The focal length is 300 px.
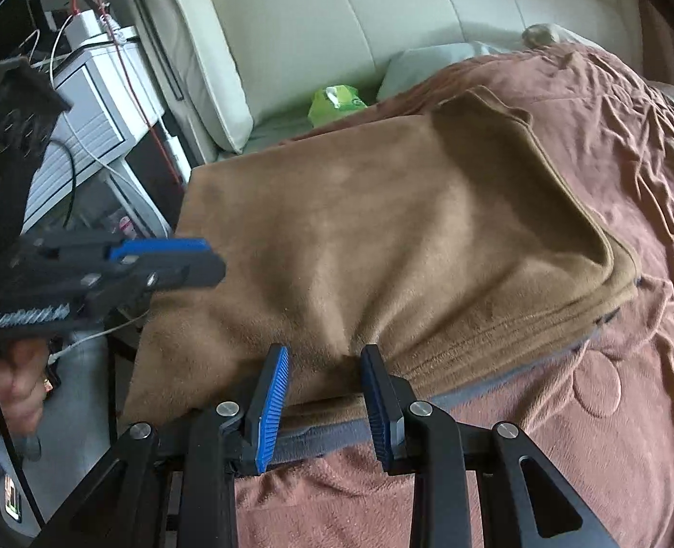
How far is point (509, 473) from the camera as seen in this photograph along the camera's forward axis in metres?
0.051

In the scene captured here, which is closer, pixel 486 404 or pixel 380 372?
pixel 380 372

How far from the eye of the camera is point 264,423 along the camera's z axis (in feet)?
0.243

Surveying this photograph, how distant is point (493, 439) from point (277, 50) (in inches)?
27.78

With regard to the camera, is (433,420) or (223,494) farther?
(433,420)

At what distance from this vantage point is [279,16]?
0.468 meters

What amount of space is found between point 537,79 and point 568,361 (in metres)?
0.364

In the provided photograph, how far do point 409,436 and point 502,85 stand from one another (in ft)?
1.361

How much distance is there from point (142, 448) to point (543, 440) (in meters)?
0.224

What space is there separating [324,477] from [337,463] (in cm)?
1.3

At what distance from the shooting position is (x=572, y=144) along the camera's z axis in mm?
260

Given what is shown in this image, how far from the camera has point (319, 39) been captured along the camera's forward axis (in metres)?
0.510

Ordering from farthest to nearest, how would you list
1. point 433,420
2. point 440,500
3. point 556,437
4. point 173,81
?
point 173,81 > point 556,437 > point 433,420 > point 440,500

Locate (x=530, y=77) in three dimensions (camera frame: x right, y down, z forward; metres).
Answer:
(0.267, -0.267, 0.291)

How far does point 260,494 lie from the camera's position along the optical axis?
0.161 meters

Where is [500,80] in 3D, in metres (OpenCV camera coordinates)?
(0.218, -0.255, 0.302)

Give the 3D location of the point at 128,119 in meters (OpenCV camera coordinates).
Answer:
(-0.275, -0.208, 0.301)

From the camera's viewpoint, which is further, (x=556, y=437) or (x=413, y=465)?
(x=556, y=437)

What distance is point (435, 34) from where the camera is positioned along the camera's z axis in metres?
0.466

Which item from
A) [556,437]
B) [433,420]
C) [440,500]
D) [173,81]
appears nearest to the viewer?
[440,500]

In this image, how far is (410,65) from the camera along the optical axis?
443 mm

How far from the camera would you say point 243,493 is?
162 mm

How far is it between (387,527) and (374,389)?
0.422 ft
